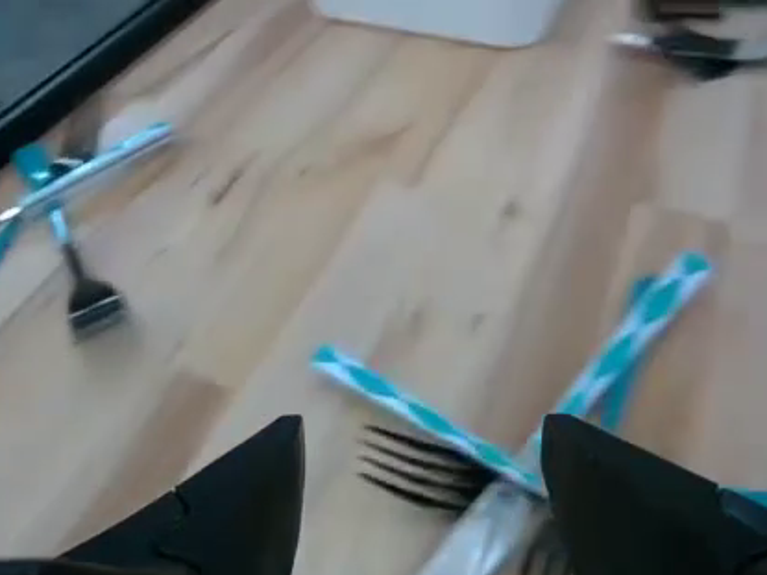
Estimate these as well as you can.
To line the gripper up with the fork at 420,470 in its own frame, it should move 0.9 cm to the right and 6.9 cm down.
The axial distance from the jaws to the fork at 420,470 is 10.0 cm.
